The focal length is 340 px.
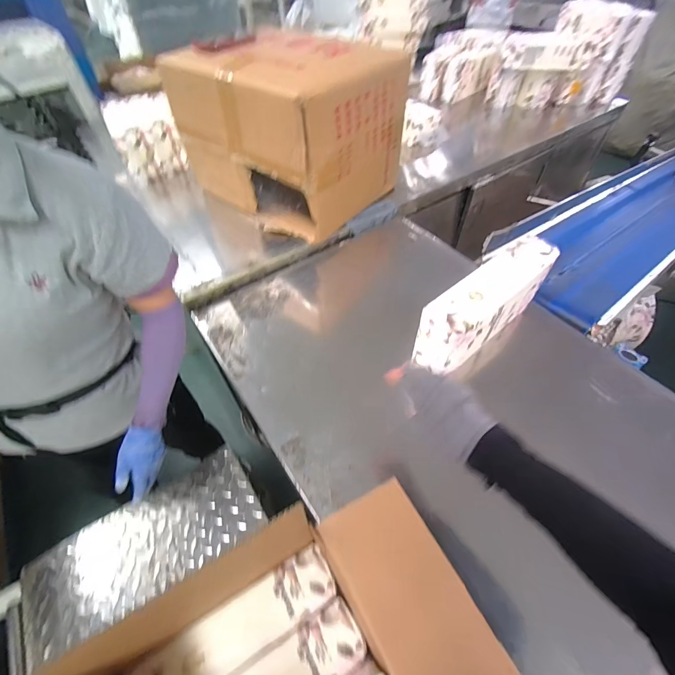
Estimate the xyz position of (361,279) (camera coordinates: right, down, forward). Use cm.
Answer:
(8.0, -19.0, 112.4)

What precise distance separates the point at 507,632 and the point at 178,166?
5.001 feet

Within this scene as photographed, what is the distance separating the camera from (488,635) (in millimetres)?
438

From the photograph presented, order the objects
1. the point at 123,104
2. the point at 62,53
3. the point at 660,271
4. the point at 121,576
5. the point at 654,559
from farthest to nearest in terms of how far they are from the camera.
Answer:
1. the point at 62,53
2. the point at 123,104
3. the point at 660,271
4. the point at 121,576
5. the point at 654,559

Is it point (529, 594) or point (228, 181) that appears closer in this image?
point (529, 594)

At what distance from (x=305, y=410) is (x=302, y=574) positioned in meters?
0.282

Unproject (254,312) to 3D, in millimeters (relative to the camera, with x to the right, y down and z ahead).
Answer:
(-207, -62, 853)

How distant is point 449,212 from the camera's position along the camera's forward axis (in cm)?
134.8

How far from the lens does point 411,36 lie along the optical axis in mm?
1751

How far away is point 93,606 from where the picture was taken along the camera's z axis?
2.303ft

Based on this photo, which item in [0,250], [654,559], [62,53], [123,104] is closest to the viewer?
[654,559]

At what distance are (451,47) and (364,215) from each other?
1.350 m

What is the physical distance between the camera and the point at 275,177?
0.871 meters

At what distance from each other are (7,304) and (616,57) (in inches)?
84.05

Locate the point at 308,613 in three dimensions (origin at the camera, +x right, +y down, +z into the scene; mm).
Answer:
(-48, 456, 564)

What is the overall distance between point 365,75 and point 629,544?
936mm

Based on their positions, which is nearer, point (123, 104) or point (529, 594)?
point (529, 594)

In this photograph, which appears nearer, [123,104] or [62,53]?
[123,104]

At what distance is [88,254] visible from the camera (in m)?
0.473

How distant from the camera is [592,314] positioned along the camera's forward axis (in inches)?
31.81

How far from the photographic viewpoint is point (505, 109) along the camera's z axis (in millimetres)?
1541

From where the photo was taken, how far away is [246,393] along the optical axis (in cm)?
71.8
